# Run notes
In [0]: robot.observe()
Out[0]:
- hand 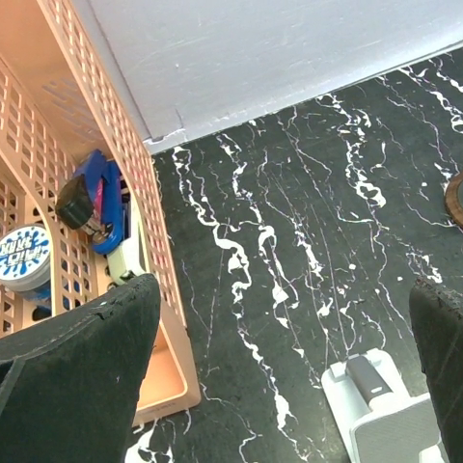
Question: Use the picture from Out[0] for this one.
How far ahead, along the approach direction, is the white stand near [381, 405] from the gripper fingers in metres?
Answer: 0.01 meters

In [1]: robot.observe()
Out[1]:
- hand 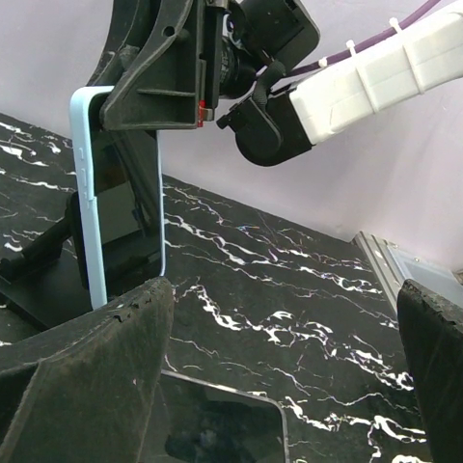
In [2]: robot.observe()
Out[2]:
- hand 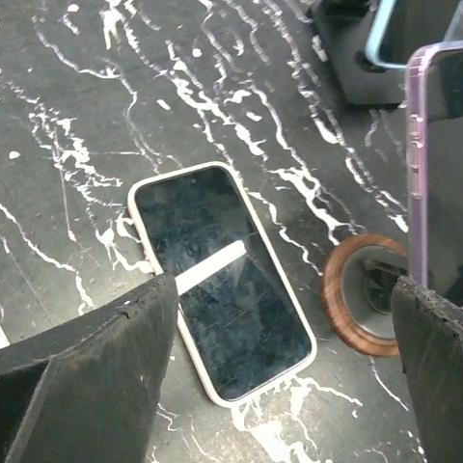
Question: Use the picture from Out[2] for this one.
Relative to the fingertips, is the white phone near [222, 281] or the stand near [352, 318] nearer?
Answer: The white phone

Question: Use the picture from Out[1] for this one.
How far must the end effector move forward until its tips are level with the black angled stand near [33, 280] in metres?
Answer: 0.10 meters

